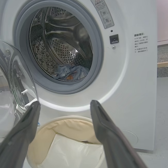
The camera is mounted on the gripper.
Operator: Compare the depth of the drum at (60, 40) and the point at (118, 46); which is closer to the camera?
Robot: the point at (118, 46)
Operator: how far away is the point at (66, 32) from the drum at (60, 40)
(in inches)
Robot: 2.8 in
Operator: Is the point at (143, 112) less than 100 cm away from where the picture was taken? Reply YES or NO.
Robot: YES
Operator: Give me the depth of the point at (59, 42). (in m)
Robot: 0.791 m
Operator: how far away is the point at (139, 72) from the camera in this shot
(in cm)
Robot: 37.5 cm
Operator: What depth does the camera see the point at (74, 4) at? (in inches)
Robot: 13.2 in
